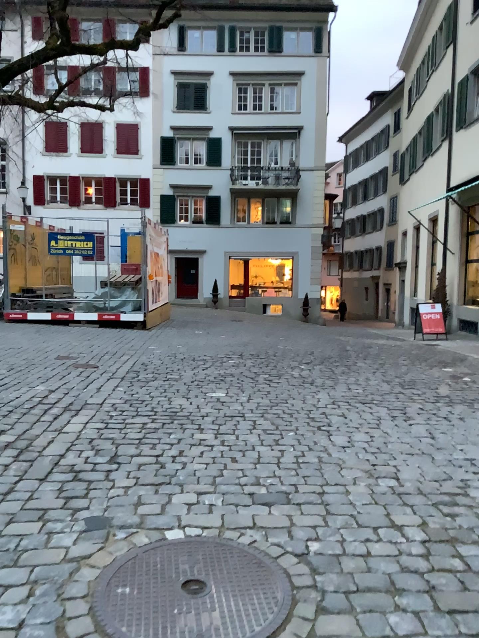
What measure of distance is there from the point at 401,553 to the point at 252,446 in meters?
1.59

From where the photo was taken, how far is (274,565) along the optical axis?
2.20 meters

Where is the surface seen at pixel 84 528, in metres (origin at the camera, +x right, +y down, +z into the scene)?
(-0.73, 1.02, 2.50)

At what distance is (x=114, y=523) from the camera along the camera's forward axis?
8.38ft

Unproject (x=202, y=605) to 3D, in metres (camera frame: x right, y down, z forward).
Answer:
(-0.13, 1.08, 1.94)

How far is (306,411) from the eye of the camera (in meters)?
4.82

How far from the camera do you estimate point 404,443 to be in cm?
394

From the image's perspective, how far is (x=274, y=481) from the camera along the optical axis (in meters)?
3.14

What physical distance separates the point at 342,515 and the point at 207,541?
74 cm

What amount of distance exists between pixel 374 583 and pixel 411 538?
466 mm

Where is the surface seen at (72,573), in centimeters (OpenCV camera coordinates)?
(-67, 106, 213)

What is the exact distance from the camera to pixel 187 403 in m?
4.95

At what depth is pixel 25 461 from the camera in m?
3.37

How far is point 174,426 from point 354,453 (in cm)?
143

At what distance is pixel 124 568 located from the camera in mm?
2168

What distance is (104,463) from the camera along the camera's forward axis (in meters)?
3.36
